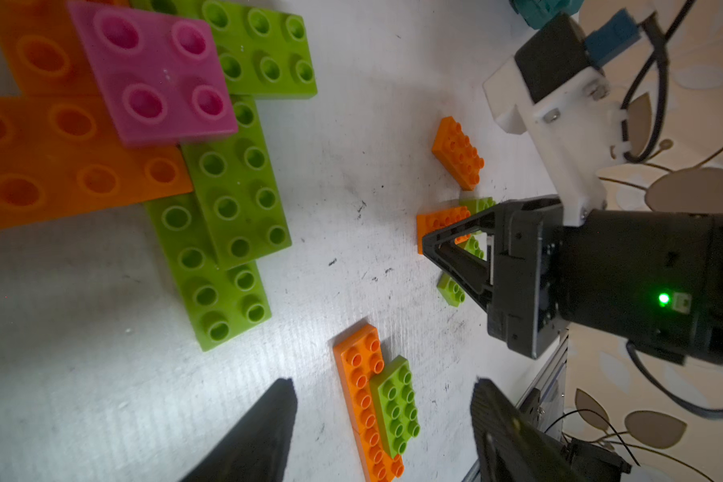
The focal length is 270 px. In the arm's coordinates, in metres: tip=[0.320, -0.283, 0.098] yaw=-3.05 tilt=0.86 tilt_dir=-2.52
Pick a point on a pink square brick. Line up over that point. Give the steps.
Pink square brick: pixel (153, 75)
Going straight down, the gripper lands at: (282, 328)
Error right in the picture ≈ -0.055 m
Error up in the picture ≈ 0.095 m
Picture right, in the arm's axes = (cos(yaw), sin(yaw)) = (cos(-3.05), sin(-3.05)) = (-0.996, -0.091)
Picture up, in the arm's axes = (-sin(yaw), cos(yaw)) = (0.091, -0.996)
Move = error right × picture right + error up × picture up = -0.055 × (-0.996, -0.091) + 0.095 × (0.091, -0.996) = (0.063, -0.090) m
New position = tip + move = (0.320, -0.283) + (0.063, -0.090) = (0.383, -0.373) m
Distance to move = √(0.063² + (-0.090)²) = 0.110 m
Lined up already (within 0.02 m)? 0.110 ≥ 0.02, so no
